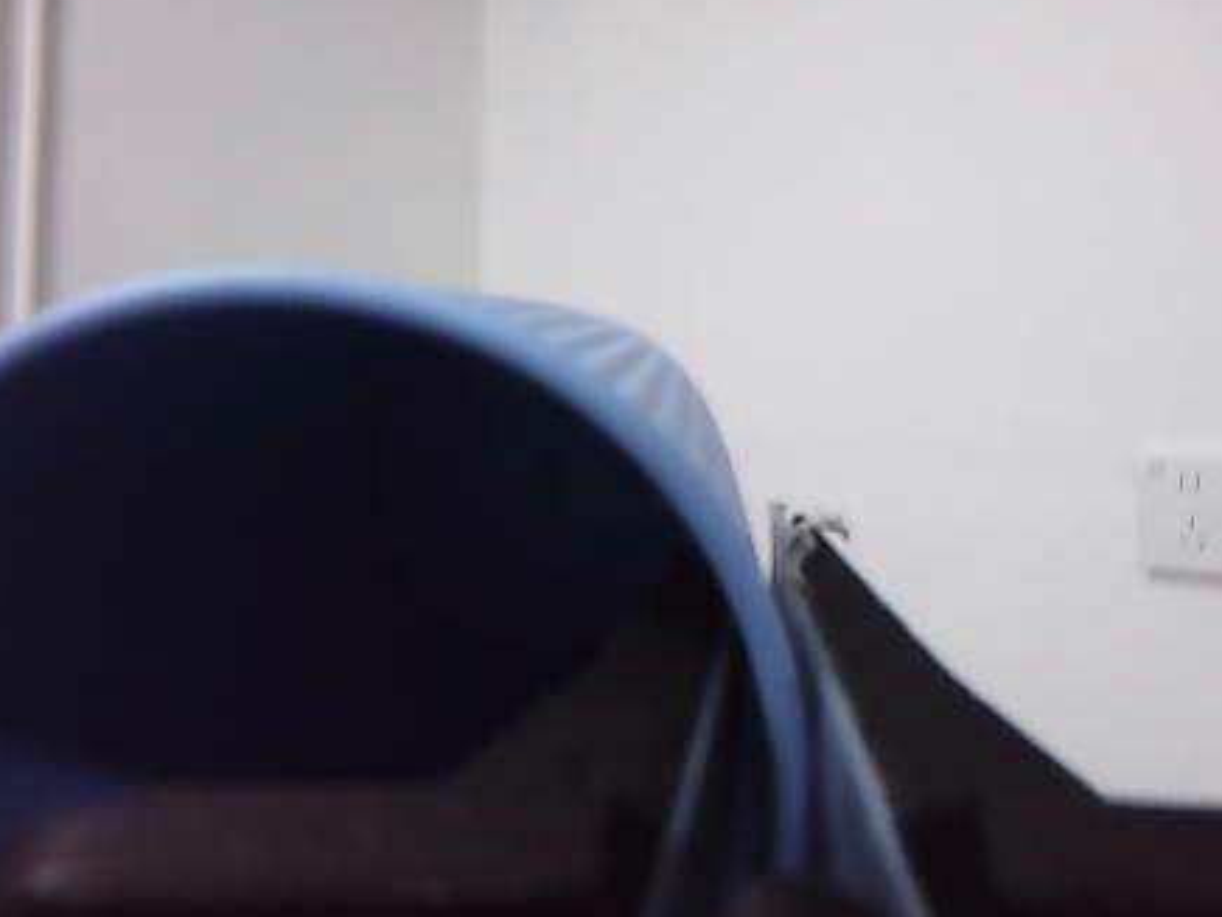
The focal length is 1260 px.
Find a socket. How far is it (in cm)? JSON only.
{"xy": [1195, 517], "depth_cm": 96.0}
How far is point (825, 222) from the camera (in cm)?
113.5
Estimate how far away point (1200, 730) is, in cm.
95.0
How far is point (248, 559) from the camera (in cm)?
15.9
